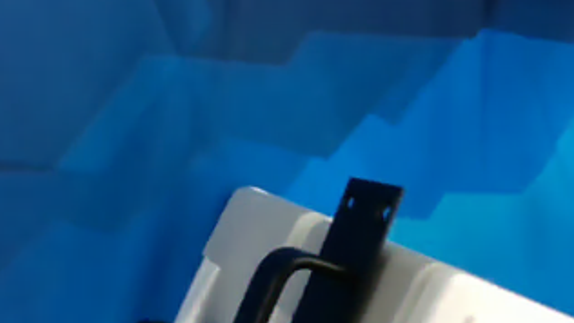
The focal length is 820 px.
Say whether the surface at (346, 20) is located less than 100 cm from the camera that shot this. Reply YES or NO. YES
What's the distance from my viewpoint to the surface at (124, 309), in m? about 0.419 m
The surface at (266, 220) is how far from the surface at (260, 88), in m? about 0.085 m
